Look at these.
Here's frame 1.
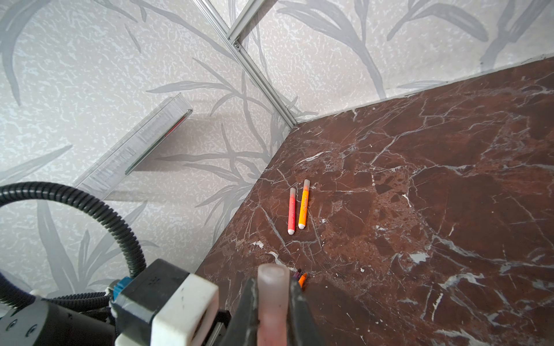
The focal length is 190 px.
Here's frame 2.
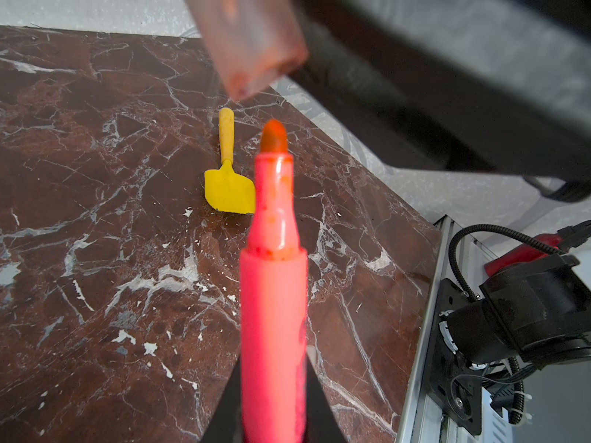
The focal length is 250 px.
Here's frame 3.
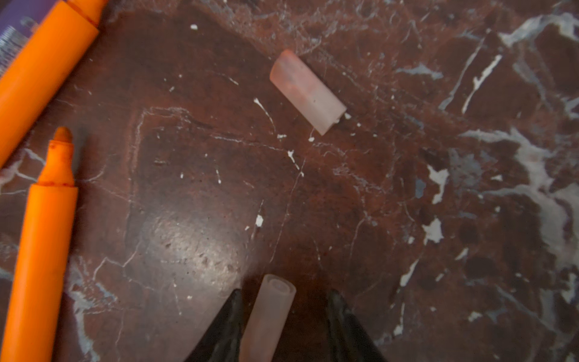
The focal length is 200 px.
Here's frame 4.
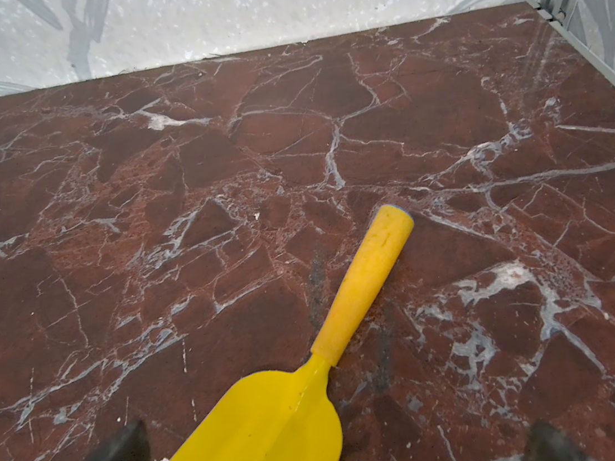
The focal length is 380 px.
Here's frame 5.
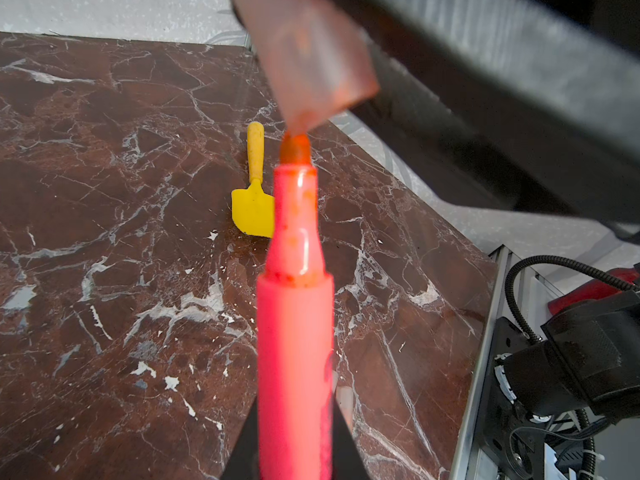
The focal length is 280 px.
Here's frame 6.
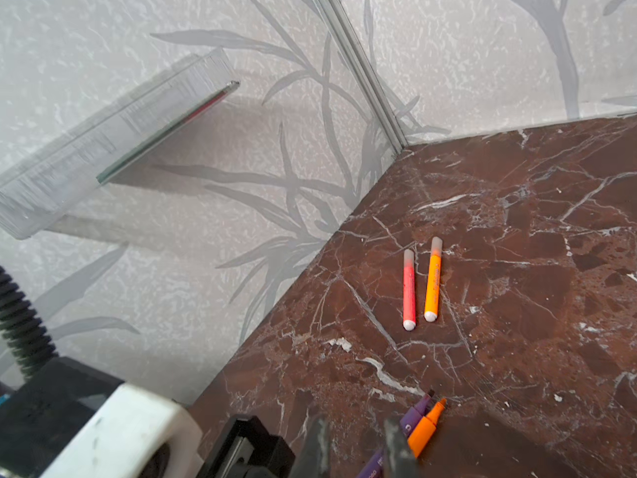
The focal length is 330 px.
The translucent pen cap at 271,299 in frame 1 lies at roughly 7.6 centimetres from the camera.
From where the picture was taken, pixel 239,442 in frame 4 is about 19.8 centimetres away.
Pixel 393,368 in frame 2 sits 29.7 centimetres from the camera.
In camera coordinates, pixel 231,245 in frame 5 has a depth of 30.3 centimetres.
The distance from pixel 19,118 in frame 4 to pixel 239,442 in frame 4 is 41.3 centimetres.
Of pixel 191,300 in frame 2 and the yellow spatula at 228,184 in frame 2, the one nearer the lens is pixel 191,300 in frame 2.
